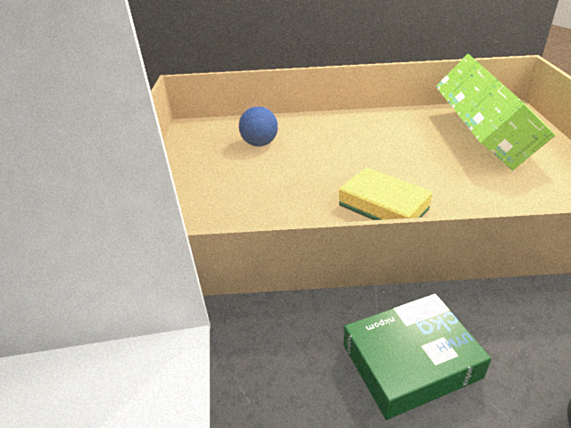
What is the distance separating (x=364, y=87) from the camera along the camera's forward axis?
0.703m

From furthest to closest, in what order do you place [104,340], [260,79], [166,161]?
1. [260,79]
2. [104,340]
3. [166,161]

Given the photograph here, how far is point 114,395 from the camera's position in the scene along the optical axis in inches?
13.15

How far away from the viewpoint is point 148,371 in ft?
1.144

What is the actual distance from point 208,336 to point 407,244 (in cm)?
19.0

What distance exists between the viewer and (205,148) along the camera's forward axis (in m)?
0.643

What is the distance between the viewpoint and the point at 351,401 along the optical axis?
1.058 feet

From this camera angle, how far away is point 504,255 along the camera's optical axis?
0.393 m

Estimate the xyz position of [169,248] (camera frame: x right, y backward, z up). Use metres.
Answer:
(-0.086, -0.324, -0.025)

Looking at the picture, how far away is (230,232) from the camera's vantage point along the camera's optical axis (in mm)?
371

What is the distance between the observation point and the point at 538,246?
1.272ft

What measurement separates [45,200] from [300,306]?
0.730 ft

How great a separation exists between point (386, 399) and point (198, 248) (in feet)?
0.635

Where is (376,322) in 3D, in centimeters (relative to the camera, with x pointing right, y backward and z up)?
(7.3, -34.5, -8.7)

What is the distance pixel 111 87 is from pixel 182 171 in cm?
34.8

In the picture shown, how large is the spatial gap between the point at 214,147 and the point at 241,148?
0.040 metres

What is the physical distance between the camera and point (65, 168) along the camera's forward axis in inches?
10.84

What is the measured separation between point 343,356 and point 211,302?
0.132 meters

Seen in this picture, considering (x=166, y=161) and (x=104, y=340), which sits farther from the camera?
(x=104, y=340)

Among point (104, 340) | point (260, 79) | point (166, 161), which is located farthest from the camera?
point (260, 79)

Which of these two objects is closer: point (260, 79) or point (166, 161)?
point (166, 161)

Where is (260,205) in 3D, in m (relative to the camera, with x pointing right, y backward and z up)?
(-0.030, -0.522, 0.010)
